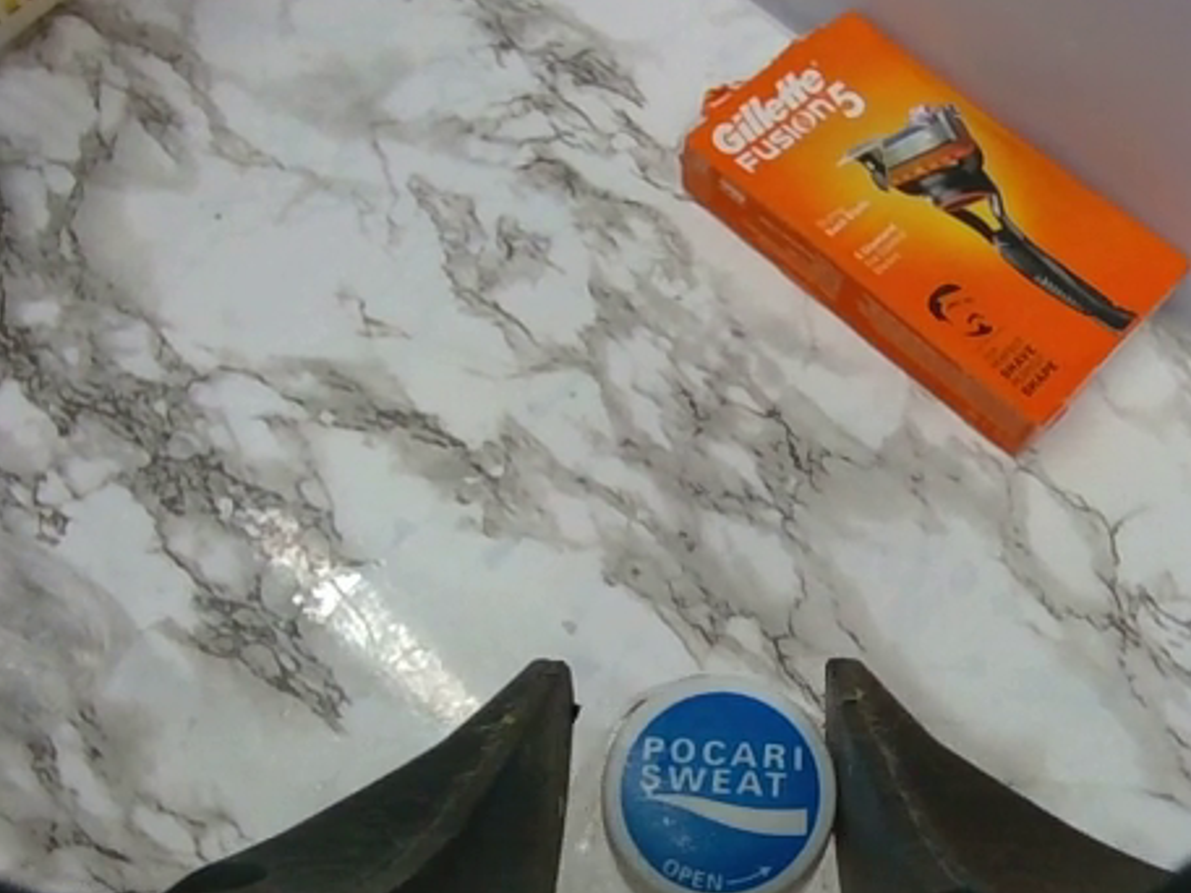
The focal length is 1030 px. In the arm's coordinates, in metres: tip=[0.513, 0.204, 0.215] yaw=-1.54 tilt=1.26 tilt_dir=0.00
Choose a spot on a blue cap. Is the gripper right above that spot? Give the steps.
Blue cap: pixel (716, 779)
Where the gripper would land: (696, 686)
Gap right in the picture ~ 0.002 m
Gap up in the picture ~ -0.015 m
Picture right, in the arm's axes = (cos(yaw), sin(yaw)) = (cos(-1.54), sin(-1.54)) = (0.031, -1.000)
Picture up, in the arm's axes = (-sin(yaw), cos(yaw)) = (1.000, 0.031)
Move = gap right * picture right + gap up * picture up = 0.002 * (0.031, -1.000) + (-0.015) * (1.000, 0.031) = (-0.015, -0.002) m
Goal = tip + move = (0.513, 0.204) + (-0.015, -0.002) = (0.498, 0.202) m
Length of the move = sqrt((-0.015)**2 + (-0.002)**2) = 0.015 m
Lined up (within 0.02 m)? 0.015 < 0.02, so yes
